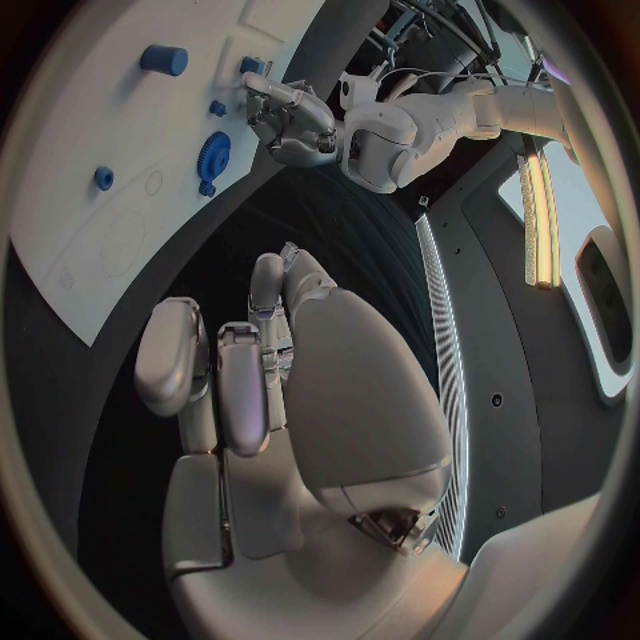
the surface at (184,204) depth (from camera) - 193 mm.
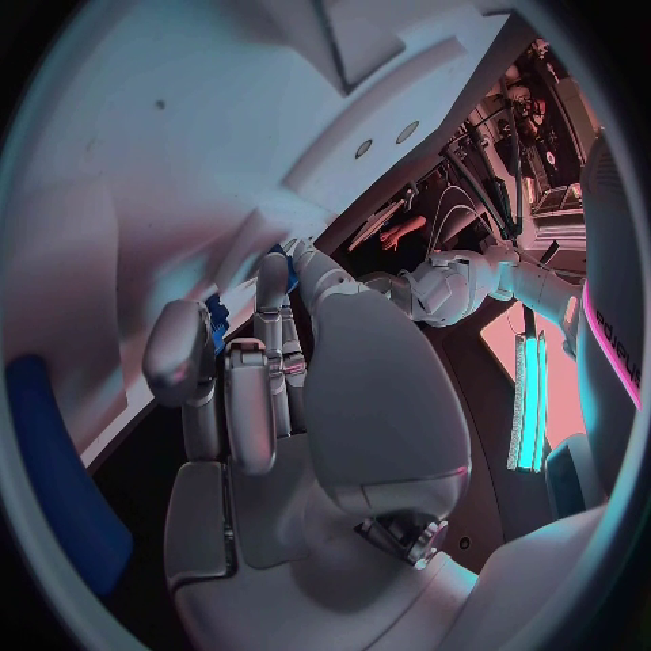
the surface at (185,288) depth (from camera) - 79 mm.
